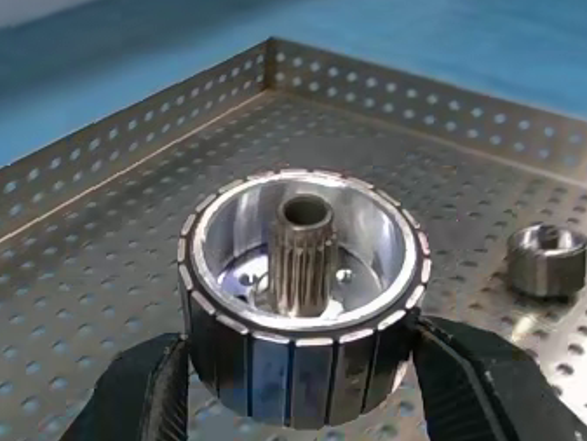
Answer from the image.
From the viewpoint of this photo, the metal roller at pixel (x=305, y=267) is 9.6 centimetres away.
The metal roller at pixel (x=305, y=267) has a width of 3.3 centimetres.
